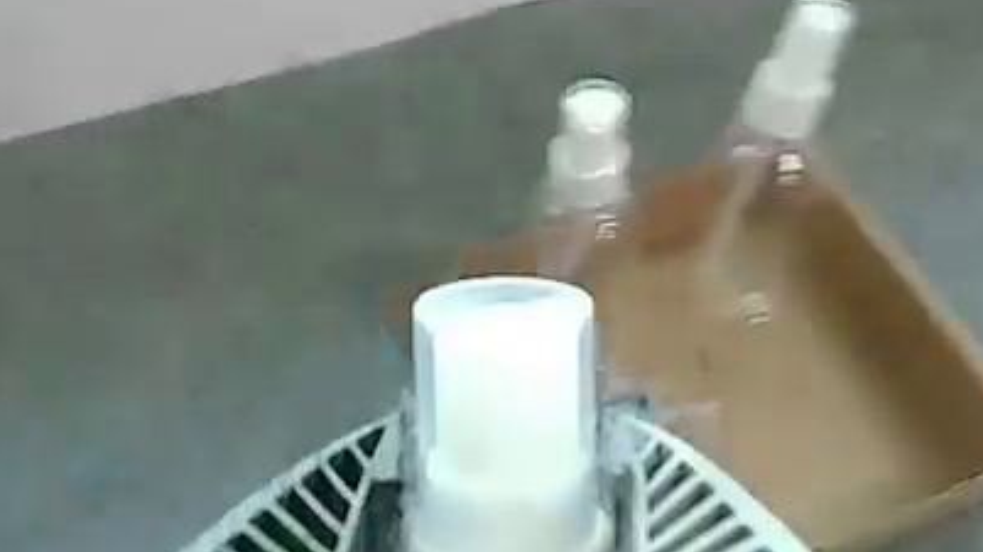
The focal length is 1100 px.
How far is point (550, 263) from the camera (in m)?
0.376
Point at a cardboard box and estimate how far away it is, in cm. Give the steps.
Location: (854, 406)
Edge pixels: (644, 192), (952, 514)
Size in pixels = √((952 − 644)² + (514 − 192)²) = 446 px
True size ≈ 15.9 cm
Depth = focal length × true size ÷ size in pixels = 1100 × 15.9 ÷ 446 = 39.2 cm
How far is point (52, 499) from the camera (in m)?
0.428
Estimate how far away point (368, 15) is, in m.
0.532
